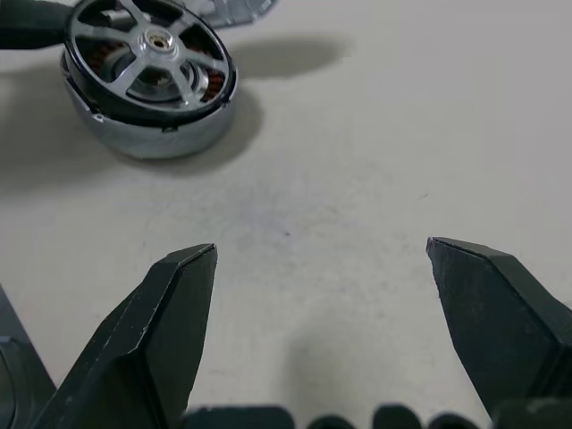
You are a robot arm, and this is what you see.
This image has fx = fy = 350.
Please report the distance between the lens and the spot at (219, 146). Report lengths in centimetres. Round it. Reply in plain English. Looking through the camera, the spot at (219, 146) is about 20 cm away.
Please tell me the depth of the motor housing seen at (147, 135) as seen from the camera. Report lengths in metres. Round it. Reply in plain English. From the viewpoint of this photo, the motor housing seen at (147, 135) is 0.17 m away.
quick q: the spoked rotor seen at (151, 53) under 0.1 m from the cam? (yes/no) No.
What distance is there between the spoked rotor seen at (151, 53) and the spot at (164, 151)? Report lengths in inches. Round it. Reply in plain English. The straight-line distance between the spoked rotor seen at (151, 53) and the spot at (164, 151) is 2 in.
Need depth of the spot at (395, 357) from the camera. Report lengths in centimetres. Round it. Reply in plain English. The z-distance from the camera to the spot at (395, 357) is 14 cm.
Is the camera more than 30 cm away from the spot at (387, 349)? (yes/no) No.
